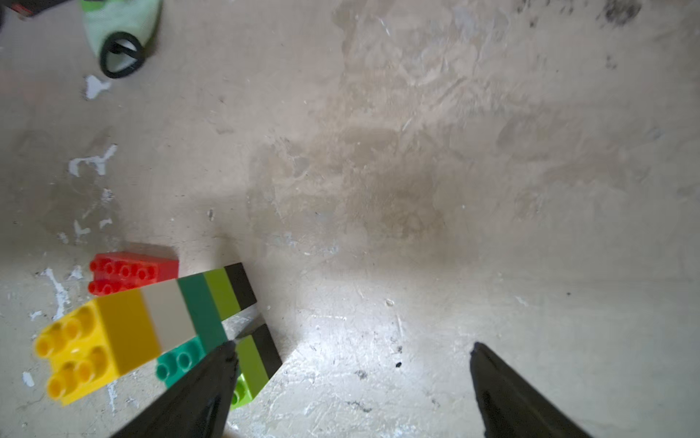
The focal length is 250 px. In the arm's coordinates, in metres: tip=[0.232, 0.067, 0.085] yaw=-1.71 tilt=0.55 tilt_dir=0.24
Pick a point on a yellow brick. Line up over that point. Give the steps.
Yellow brick: pixel (100, 341)
Going straight down, the gripper lands at: (374, 301)
Offset right in the picture ≈ -0.098 m
Offset up in the picture ≈ 0.005 m, after correcting for the viewing angle (in raw pixels, the point is below the landing spot)
Picture right, in the arm's axes = (cos(yaw), sin(yaw)) = (cos(-1.71), sin(-1.71)) = (-0.139, -0.990)
Picture up, in the arm's axes = (-sin(yaw), cos(yaw)) = (0.990, -0.139)
Move = offset right × picture right + offset up × picture up = -0.098 × (-0.139, -0.990) + 0.005 × (0.990, -0.139) = (0.019, 0.096) m
Goal = tip + move = (0.232, 0.067) + (0.019, 0.096) = (0.251, 0.163) m
Length of the move = √(0.019² + 0.096²) = 0.098 m
Lined up before the move (within 0.02 m)? 0.098 ≥ 0.02, so no
